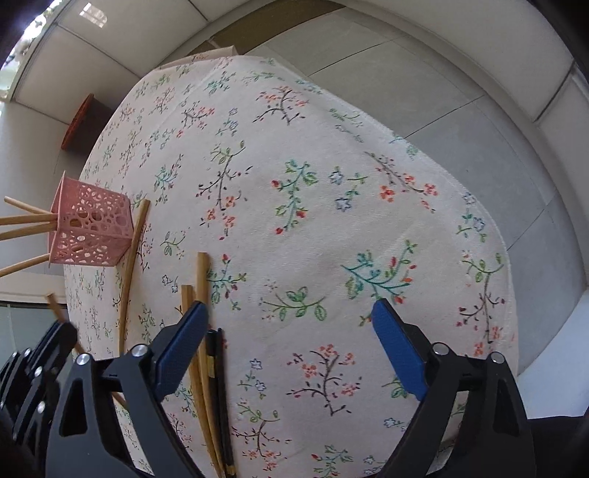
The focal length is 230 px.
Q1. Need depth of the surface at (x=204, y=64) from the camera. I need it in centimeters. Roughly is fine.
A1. 23 centimeters

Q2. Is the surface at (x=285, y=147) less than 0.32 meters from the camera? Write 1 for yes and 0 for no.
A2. 1

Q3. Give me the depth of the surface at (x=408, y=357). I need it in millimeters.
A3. 68 millimeters

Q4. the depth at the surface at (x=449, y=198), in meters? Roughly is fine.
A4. 0.13 meters

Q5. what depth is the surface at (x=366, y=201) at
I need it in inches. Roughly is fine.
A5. 5 inches

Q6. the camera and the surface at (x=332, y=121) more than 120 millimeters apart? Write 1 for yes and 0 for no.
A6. 1

